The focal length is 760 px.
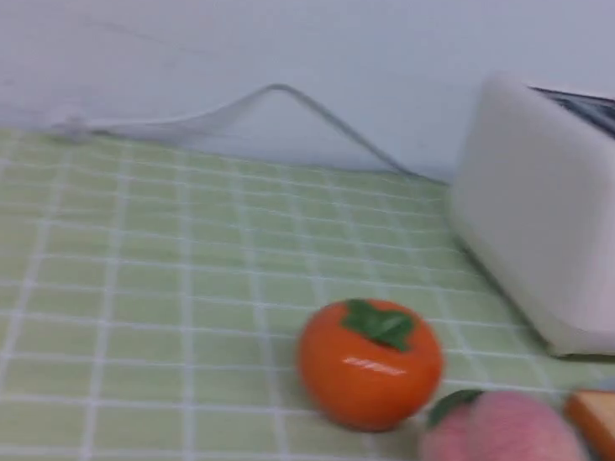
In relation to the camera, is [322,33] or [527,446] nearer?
[527,446]

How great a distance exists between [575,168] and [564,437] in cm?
22.0

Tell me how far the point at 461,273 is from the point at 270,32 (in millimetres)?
317

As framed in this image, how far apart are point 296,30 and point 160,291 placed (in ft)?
1.19

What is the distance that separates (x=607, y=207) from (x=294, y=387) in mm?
227

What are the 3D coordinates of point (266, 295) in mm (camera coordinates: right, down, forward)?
(-29, 46, 538)

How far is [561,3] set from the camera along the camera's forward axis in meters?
0.79

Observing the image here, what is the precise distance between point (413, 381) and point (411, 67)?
47.9 cm

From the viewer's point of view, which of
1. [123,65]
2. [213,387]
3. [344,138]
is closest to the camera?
[213,387]

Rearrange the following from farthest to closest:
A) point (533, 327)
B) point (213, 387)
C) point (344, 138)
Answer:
point (344, 138), point (533, 327), point (213, 387)

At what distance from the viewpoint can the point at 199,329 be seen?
0.48 m

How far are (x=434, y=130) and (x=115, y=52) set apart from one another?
33.9 cm

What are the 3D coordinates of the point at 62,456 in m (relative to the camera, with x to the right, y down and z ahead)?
(-0.115, 0.107, 0.368)

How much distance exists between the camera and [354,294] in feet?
1.85

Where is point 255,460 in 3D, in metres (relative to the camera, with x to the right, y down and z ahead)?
(-0.026, 0.117, 0.385)

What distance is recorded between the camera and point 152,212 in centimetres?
62.4

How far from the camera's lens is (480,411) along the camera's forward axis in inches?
13.67

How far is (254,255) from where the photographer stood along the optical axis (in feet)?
1.94

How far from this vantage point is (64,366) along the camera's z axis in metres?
0.43

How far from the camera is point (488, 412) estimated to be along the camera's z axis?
1.126 feet

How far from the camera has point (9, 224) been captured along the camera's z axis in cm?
56.3

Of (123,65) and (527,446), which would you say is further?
(123,65)

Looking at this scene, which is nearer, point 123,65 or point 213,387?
point 213,387
